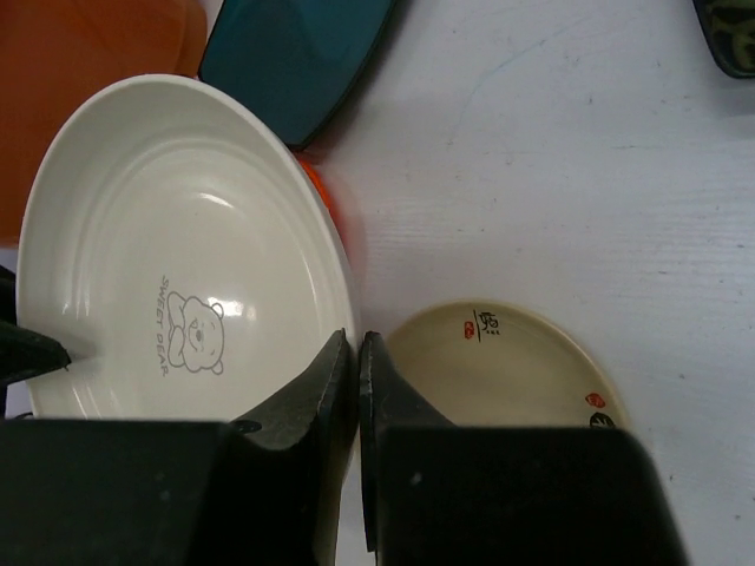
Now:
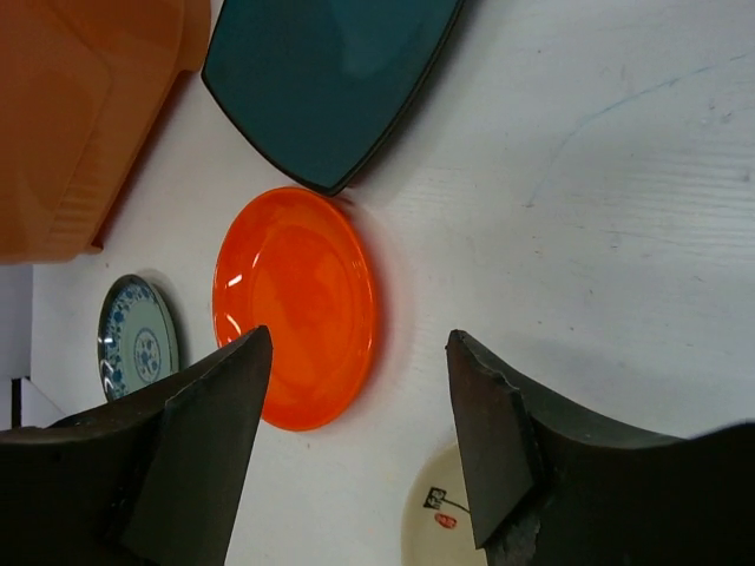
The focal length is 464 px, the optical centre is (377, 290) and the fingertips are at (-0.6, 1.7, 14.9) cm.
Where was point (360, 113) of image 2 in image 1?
[323, 88]
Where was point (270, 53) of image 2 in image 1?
[255, 53]
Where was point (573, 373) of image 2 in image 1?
[486, 263]
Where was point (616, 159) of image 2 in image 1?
[507, 100]
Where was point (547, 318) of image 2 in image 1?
[465, 226]
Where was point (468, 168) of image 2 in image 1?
[406, 122]
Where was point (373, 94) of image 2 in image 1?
[333, 74]
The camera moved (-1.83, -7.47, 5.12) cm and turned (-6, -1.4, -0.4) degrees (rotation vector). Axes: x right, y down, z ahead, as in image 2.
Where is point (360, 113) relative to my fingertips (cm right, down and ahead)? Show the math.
In image 1: (323, 88)
Lens distortion: small
Without the rotation = (323, 88) rotated by (6, 1.4, 0.4) degrees = (334, 27)
Parallax in y = 27 − 113 = -86 px
Pixels from centre = 27 − 290 = -263 px
Depth = (focal length × move down − pixels from centre × move ahead) ÷ parallax = (464 × (-7.47) − (-263) × 5.12) ÷ (-86) = (-3466.08 − (-1346.56)) ÷ (-86) = -2119.52 ÷ (-86) = 24.6 cm
Right of the camera = (x − centre x) × depth ÷ focal length = (360 − 377) × 24.6 ÷ 464 = -0.9 cm
Down from the camera = (y − centre y) × depth ÷ focal length = (113 − 290) × 24.6 ÷ 464 = -9.4 cm
Offset = (right, down, depth) − fingertips = (-0.9, -9.4, 24.6) − (-0.6, 1.7, 14.9) = (-0.3, -11.1, 9.7) cm
Would the fingertips close on that exact spot? no
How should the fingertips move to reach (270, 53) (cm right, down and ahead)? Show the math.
In image 1: (255, 53)
Lens distortion: small
Without the rotation = (255, 53) rotated by (6, 1.4, 0.4) degrees = (262, -11)
Parallax in y = -11 − 53 = -64 px
Pixels from centre = -11 − 290 = -301 px
Depth = (focal length × move down − pixels from centre × move ahead) ÷ parallax = (464 × (-7.47) − (-301) × 5.12) ÷ (-64) = (-3466.08 − (-1541.12)) ÷ (-64) = -1924.96 ÷ (-64) = 30.1 cm
Right of the camera ≈ -7.1 cm
Down from the camera ≈ -15.5 cm
Offset = (right, down, depth) − fingertips = (-7.1, -15.5, 30.1) − (-0.6, 1.7, 14.9) = (-6.5, -17.2, 15.2) cm
Would the fingertips close on that exact spot? no
